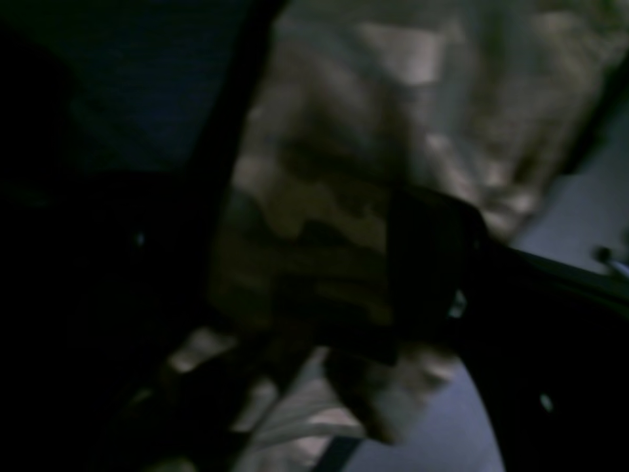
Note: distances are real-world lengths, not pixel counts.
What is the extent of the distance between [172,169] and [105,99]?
2.8 cm

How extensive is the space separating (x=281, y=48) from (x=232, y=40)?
17mm

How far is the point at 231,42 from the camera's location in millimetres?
118

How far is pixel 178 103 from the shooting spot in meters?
0.117

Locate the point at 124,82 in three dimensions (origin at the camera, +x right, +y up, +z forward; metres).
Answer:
(-0.059, 0.048, 0.109)

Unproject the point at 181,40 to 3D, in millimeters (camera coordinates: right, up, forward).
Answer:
(-42, 62, 112)

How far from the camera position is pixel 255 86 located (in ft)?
0.404

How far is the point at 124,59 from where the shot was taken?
4.23 inches

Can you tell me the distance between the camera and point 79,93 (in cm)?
10.5

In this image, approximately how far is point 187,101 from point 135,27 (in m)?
0.025

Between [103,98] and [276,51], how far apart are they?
0.058 meters

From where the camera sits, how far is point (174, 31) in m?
0.111

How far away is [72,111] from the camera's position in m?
0.106

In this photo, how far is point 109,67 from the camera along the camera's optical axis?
4.19 inches

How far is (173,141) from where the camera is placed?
0.120 m

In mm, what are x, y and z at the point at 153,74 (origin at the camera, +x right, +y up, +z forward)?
(-51, 51, 112)

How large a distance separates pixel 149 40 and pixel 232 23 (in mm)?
27

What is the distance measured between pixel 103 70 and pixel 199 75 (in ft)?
0.093
